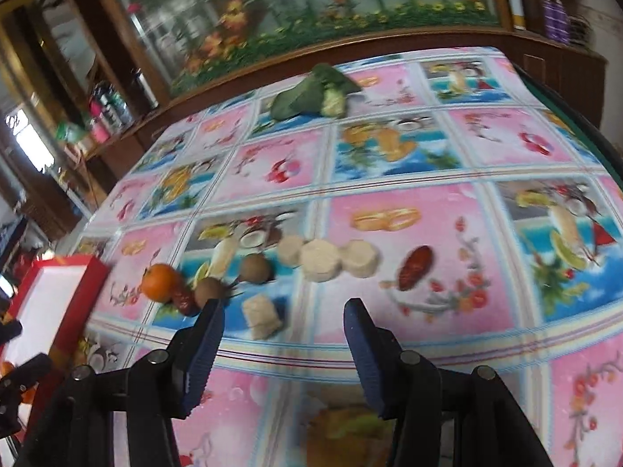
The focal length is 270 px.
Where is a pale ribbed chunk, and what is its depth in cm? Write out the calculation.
Pixel: (261, 316)
Endpoints: (251, 297), (270, 336)
Size in the image = sqrt((270 - 251)^2 + (336 - 297)^2) = 43 px
True size ≈ 2.7 cm
Depth = focal length * true size / size in the image = 270 * 2.7 / 43 = 17.0 cm
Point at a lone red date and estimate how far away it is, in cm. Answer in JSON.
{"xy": [413, 265], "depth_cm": 14.9}
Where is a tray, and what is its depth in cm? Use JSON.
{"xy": [78, 299], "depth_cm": 24.5}
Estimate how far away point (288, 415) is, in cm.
12.8
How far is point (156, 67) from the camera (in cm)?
119.1
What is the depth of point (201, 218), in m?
0.290
